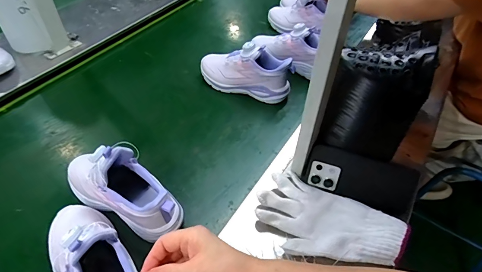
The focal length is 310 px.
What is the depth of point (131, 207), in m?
0.43
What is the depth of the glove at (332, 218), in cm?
46.7
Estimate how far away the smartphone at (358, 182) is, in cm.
50.9
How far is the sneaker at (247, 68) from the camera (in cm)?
71.6
